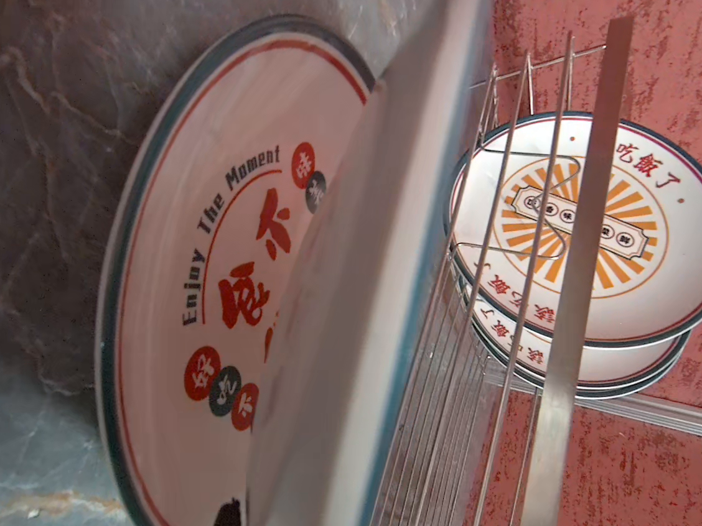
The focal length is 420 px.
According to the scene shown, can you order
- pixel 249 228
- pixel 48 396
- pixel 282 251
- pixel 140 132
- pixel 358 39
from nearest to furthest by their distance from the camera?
1. pixel 48 396
2. pixel 140 132
3. pixel 249 228
4. pixel 282 251
5. pixel 358 39

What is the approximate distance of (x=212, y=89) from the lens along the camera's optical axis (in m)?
0.129

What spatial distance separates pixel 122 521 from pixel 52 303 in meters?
0.075

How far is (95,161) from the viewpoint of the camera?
10.5cm

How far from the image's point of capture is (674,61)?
50.3cm

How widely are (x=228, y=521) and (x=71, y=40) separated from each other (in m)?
0.114

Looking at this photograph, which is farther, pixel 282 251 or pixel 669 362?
pixel 669 362

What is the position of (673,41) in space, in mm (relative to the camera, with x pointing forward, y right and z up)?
(491, 293, 194)

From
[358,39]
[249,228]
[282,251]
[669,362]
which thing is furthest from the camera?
[669,362]

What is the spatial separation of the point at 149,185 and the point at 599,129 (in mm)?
296

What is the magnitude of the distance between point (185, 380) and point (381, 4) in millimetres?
226

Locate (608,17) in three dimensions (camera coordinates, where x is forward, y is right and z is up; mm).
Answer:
(492, 240, 222)

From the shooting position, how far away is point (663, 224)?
362 millimetres

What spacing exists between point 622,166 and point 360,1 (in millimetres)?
252

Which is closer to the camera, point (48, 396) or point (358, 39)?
point (48, 396)

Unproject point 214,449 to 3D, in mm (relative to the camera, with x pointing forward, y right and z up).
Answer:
(147, -51, -65)

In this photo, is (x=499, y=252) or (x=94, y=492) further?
(x=499, y=252)

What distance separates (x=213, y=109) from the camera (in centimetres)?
13.1

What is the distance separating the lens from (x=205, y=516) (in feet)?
0.442

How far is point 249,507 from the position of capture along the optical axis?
0.246ft

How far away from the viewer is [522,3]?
1.655 ft

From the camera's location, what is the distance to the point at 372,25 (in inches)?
9.78

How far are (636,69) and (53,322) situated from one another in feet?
1.921
